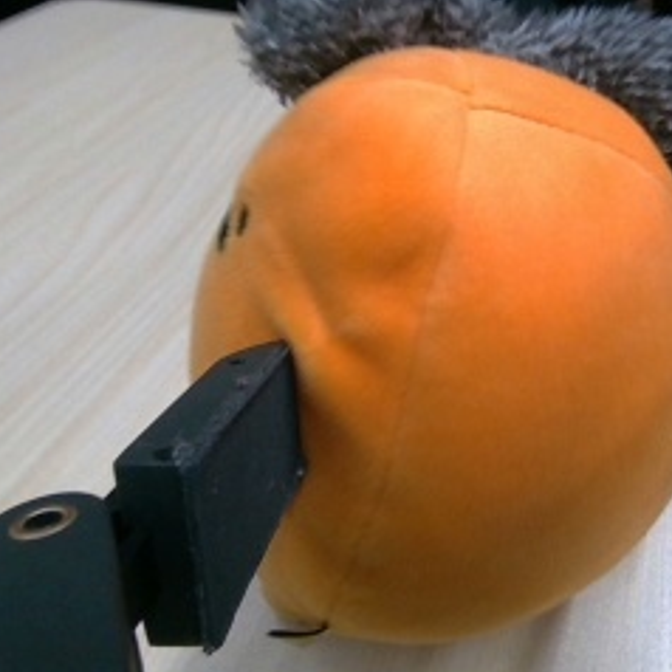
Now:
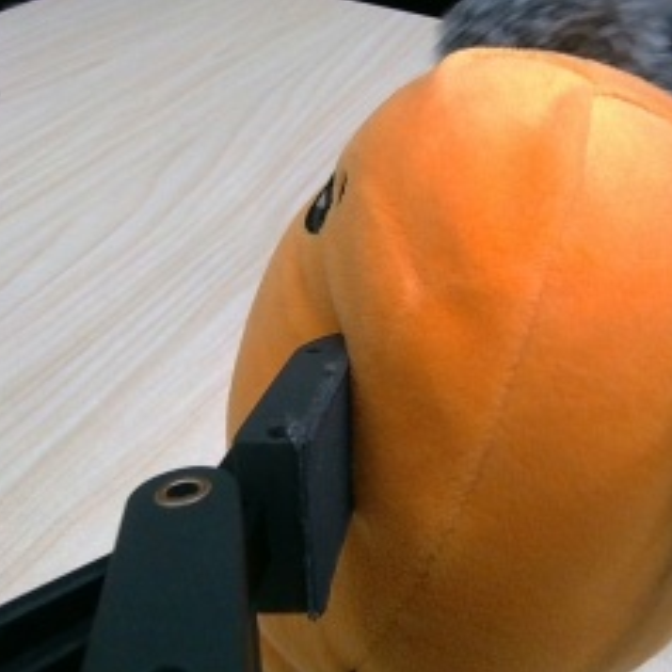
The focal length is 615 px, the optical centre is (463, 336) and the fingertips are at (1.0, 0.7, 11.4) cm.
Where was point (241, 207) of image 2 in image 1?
[175, 243]
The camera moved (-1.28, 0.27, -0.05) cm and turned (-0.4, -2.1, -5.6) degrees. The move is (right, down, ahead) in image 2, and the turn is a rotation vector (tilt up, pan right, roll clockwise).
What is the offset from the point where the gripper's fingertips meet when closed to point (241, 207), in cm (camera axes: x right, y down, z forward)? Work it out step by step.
Match in image 1: (175, 243)
Lens distortion: small
Without the rotation = (175, 243) rotated by (0.4, 2.1, 5.6) degrees = (212, 214)
Shift in x = 212 − 241 = -29 px
Pixels from centre = 212 − 463 = -251 px
Depth = (focal length × move right − pixels from centre × move ahead) ÷ shift = (615 × (-1.28) − (-251) × (-0.05)) ÷ (-29) = (-787.2 − 12.55) ÷ (-29) = -799.75 ÷ (-29) = 27.6 cm
Right of the camera = (x − centre x) × depth ÷ focal length = (241 − 463) × 27.6 ÷ 615 = -10.0 cm
Down from the camera = (y − centre y) × depth ÷ focal length = (207 − 336) × 27.6 ÷ 615 = -5.8 cm
From the fingertips = (right, down, depth) − fingertips = (-10.0, -5.8, 27.6) − (1.0, 0.7, 11.4) = (-11.0, -6.5, 16.2) cm
If I closed now, would that point be between the fingertips? no
